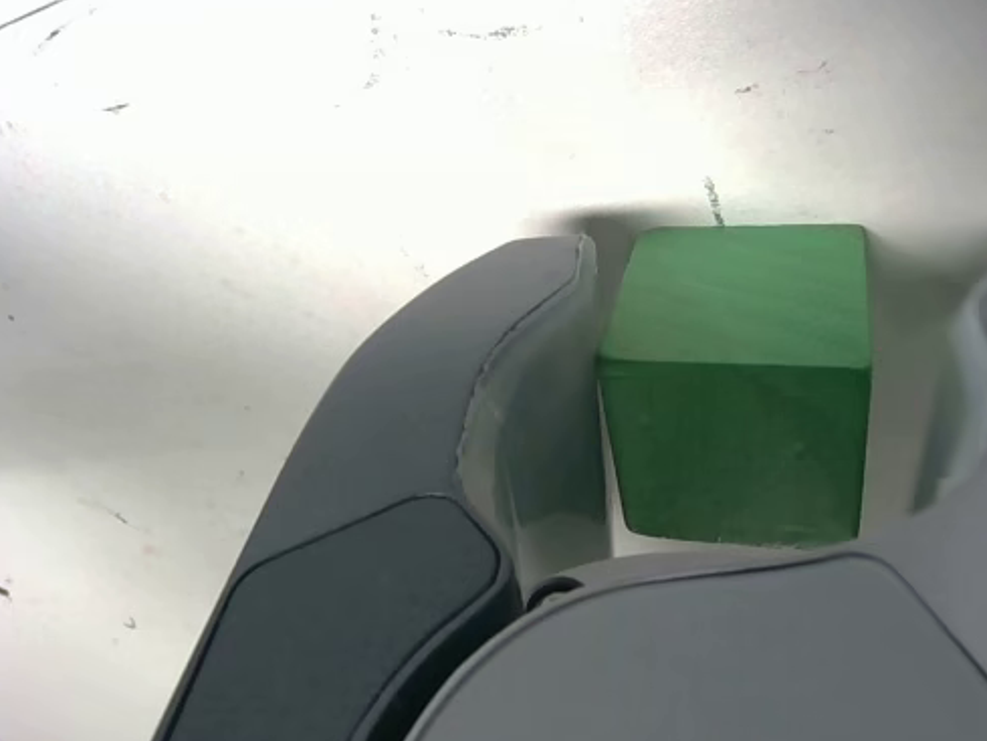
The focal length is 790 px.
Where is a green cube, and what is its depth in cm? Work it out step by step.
Location: (743, 386)
Endpoints: (600, 385), (870, 385)
Span in the image = 870 − 600 = 270 px
Actual span ≈ 3.8 cm
Distance = focal length × actual span ÷ span in the image = 790 × 3.8 ÷ 270 = 11.1 cm
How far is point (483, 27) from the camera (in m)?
0.132
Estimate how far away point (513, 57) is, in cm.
13.4
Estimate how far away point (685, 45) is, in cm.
12.6
